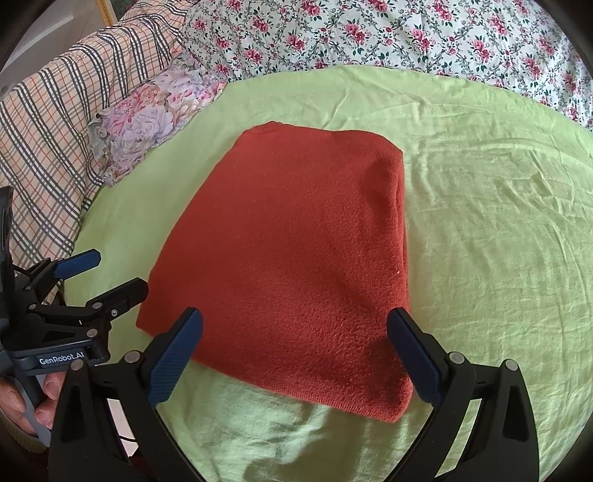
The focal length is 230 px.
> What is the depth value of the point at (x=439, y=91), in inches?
11.5
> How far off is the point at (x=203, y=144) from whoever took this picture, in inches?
17.6
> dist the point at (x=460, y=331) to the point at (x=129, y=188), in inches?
24.2
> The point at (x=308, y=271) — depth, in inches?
6.2
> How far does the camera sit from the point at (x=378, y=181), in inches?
7.4
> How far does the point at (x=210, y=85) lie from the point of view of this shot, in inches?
20.8
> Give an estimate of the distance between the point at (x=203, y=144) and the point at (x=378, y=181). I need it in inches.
16.3
